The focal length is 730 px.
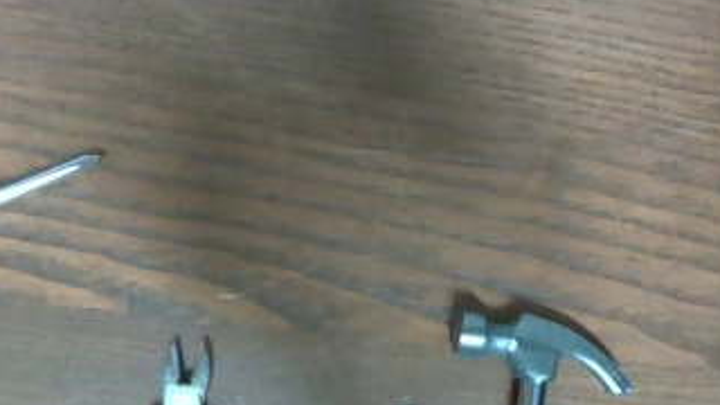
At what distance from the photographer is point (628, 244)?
0.287 m

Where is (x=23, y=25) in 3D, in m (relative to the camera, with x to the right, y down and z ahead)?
(-0.128, -0.067, 0.282)

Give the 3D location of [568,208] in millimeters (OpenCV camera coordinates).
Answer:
(82, 2, 288)

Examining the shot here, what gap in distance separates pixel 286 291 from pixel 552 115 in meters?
0.127

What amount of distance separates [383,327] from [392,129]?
0.077 m

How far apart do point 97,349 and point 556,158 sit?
0.618ft

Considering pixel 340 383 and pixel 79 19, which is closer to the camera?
pixel 340 383

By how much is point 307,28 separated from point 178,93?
57 millimetres

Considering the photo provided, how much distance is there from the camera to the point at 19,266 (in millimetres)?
260

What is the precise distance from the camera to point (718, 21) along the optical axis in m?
0.315

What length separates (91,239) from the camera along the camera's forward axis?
0.870ft

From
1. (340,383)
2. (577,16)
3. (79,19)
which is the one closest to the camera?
(340,383)

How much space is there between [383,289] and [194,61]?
0.373ft

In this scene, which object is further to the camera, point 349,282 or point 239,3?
point 239,3

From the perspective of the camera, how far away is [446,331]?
27.1 cm

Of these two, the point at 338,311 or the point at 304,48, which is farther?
the point at 304,48

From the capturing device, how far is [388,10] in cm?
29.9

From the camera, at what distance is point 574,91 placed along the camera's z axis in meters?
0.300

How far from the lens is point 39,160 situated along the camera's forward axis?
0.270 meters

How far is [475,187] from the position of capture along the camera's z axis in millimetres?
286

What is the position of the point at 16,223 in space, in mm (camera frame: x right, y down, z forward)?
(-124, 8, 264)

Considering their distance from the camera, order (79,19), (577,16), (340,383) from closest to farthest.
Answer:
1. (340,383)
2. (79,19)
3. (577,16)

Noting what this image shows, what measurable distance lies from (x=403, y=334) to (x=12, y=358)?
0.457ft
